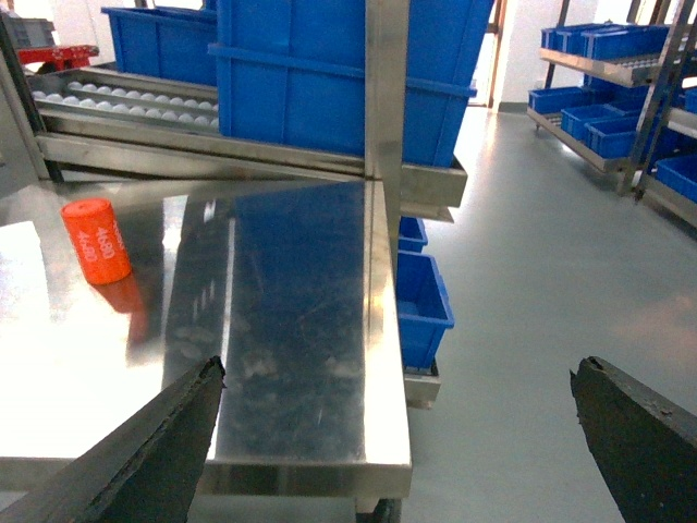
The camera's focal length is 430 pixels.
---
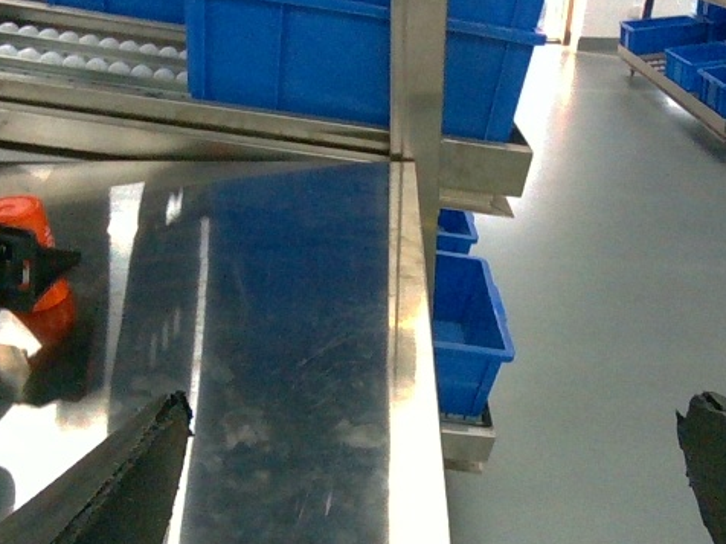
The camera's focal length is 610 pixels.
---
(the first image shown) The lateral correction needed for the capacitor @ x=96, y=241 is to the left.
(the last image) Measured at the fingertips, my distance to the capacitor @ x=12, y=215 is 45.0 centimeters.
